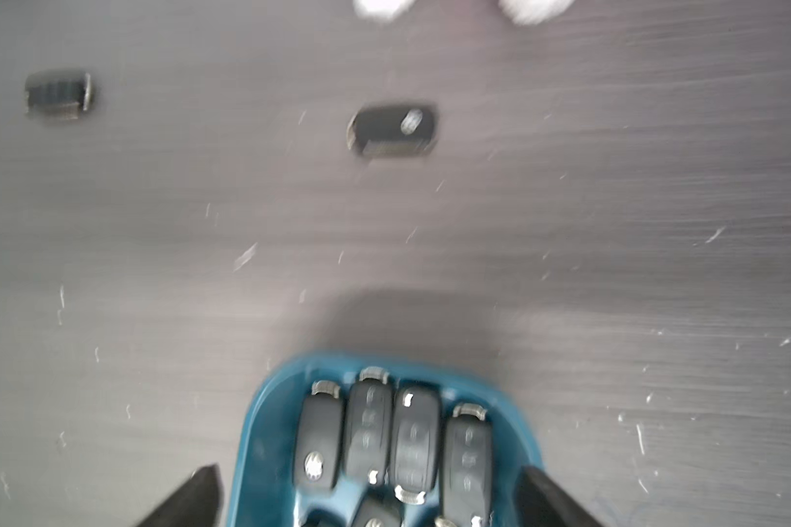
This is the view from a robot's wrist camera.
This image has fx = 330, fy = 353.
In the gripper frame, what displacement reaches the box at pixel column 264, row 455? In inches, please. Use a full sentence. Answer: The hand-frame displacement from the fingertips to the box at pixel column 264, row 455 is 2.8 inches left, 3.2 inches down and 2.9 inches forward.
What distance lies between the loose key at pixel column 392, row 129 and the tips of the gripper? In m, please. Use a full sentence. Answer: The gap from the gripper tips to the loose key at pixel column 392, row 129 is around 0.233 metres.
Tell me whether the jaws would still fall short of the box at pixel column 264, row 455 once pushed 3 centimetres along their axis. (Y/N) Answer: Y
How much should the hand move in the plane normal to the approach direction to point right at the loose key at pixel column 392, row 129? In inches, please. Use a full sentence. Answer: Aligning the claw with the loose key at pixel column 392, row 129 in the gripper frame takes 0.3 inches right and 3.2 inches up.
